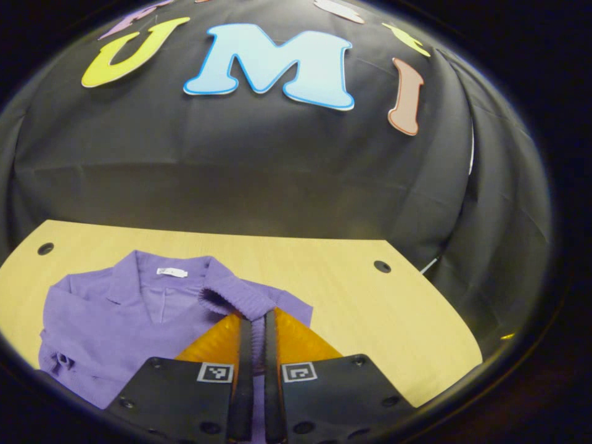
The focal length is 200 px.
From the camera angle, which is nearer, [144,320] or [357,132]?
[144,320]

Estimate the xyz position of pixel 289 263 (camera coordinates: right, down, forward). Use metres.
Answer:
(-0.012, 0.104, 0.428)

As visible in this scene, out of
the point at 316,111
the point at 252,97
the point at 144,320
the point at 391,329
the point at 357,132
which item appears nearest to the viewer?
the point at 144,320

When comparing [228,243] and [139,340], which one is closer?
[139,340]

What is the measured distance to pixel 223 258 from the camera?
15.42 inches

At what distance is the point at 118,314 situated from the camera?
0.567 feet

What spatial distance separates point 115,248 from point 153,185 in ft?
0.647

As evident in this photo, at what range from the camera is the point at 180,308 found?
0.245m

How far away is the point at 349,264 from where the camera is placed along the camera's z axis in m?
0.471

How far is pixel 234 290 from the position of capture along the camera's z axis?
138 millimetres

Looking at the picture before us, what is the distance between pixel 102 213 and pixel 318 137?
62.8cm

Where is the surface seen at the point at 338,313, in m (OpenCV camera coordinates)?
(0.083, 0.183, 0.315)

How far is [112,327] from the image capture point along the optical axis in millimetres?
146

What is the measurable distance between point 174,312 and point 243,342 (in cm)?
23.5

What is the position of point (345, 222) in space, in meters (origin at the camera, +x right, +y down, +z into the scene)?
(0.148, 0.001, 0.582)

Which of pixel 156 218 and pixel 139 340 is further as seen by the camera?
pixel 156 218

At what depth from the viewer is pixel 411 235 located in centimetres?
68.7

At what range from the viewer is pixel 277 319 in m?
0.118

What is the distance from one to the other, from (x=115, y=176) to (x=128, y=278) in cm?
31.3

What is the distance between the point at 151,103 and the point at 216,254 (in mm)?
453

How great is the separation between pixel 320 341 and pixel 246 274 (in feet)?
0.976

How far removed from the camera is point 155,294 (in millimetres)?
247

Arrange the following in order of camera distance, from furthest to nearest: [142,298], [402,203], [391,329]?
[402,203] → [391,329] → [142,298]
